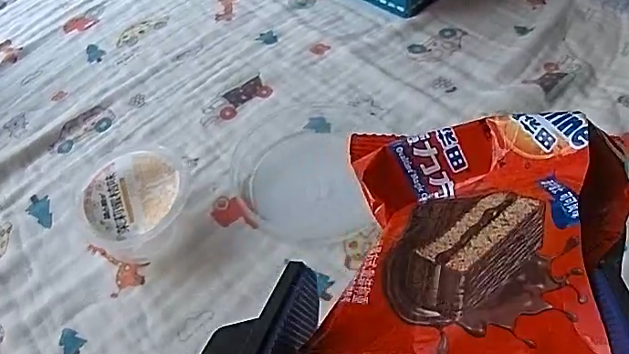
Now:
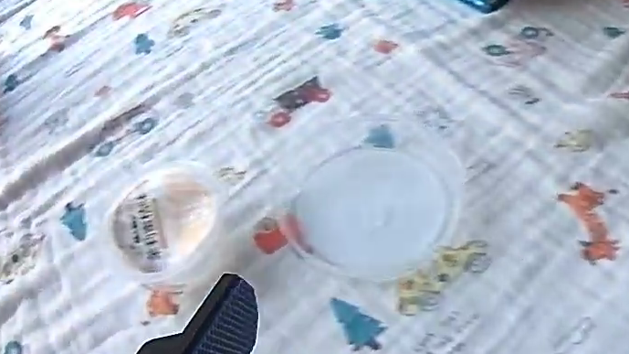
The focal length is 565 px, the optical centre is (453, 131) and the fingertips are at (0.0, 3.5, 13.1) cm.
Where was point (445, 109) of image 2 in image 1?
[374, 99]
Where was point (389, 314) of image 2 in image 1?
[337, 270]
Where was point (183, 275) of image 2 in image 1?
[148, 247]
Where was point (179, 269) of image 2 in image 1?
[144, 240]
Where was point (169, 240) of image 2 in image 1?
[136, 214]
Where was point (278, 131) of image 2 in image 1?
[227, 123]
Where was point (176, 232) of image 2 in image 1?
[142, 207]
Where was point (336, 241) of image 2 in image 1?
[285, 212]
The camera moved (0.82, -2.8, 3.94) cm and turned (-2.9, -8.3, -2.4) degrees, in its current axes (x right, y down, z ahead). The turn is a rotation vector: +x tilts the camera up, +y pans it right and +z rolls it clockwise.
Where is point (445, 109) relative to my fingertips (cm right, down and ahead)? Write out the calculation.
Same point in image 1: (374, 99)
Lens distortion: small
With the camera's turn undone = (374, 99) rotated by (2.9, 8.3, 2.4) degrees = (458, 69)
Parallax in y = 69 - 109 = -40 px
Pixels from centre = 69 - 131 = -62 px
Depth = (focal length * move down - pixels from centre * move ahead) / parallax = (565 * (-2.8) - (-62) * 3.94) / (-40) = (-1582 - (-244.28)) / (-40) = -1337.72 / (-40) = 33.4 cm
Right of the camera = (x - centre x) * depth / focal length = (445 - 453) * 33.4 / 565 = -0.5 cm
Down from the camera = (y - centre y) * depth / focal length = (109 - 131) * 33.4 / 565 = -1.3 cm
Offset = (right, down, depth) - fingertips = (-0.5, -1.3, 33.4) - (0.0, 3.5, 13.1) = (-0.5, -4.8, 20.3) cm
Between the fingers? no
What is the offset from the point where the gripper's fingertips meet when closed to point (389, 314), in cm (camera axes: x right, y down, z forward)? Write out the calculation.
Same point in image 1: (337, 270)
Lens distortion: small
With the camera's turn undone = (337, 270) rotated by (2.9, 8.3, 2.4) degrees = (416, 234)
Parallax in y = 234 - 314 = -80 px
Pixels from centre = 234 - 131 = 103 px
Depth = (focal length * move down - pixels from centre * move ahead) / parallax = (565 * (-2.8) - 103 * 3.94) / (-80) = (-1582 - 405.82) / (-80) = -1987.82 / (-80) = 24.8 cm
Right of the camera ~ -2.9 cm
Down from the camera ~ 8.4 cm
Offset = (right, down, depth) - fingertips = (-2.9, 8.4, 24.8) - (0.0, 3.5, 13.1) = (-2.9, 4.9, 11.7) cm
Between the fingers? no
